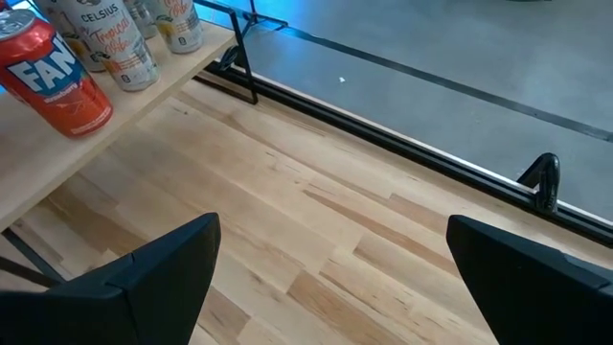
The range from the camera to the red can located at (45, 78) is 0.292 metres.
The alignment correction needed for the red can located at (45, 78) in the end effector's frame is 0.266 metres to the left and 0.037 metres up.
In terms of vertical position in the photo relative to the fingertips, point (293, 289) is further down.
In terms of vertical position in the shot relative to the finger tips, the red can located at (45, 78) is further up.
